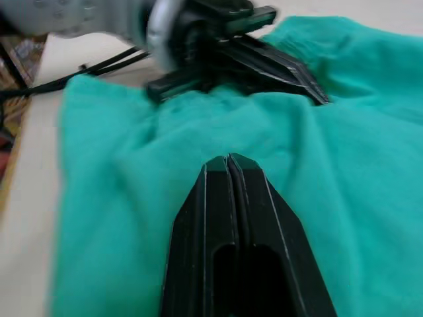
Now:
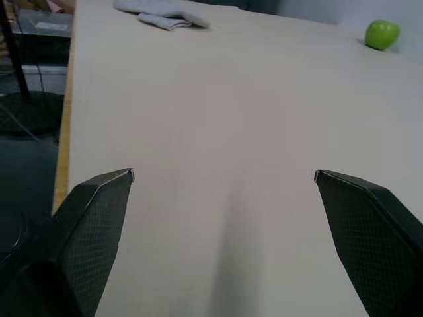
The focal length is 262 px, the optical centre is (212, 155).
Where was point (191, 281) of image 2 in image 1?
out of view
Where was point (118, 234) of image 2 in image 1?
on the gripper
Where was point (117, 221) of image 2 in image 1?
on the gripper
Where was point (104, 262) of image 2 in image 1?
on the gripper
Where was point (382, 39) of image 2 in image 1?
out of view
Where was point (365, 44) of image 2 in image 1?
out of view
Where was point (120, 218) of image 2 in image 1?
on the gripper
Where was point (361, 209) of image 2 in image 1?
on the gripper
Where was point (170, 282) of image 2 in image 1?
out of view
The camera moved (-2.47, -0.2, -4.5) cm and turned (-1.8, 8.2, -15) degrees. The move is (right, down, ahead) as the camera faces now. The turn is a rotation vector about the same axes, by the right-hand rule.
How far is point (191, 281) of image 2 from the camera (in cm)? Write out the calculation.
Match in image 1: out of view, so can't triangulate
Depth by eye ≈ 12.7 cm
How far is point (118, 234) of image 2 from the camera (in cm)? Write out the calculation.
Match in image 1: it moves with the camera, so can't triangulate
Depth by eye ≈ 8.6 cm
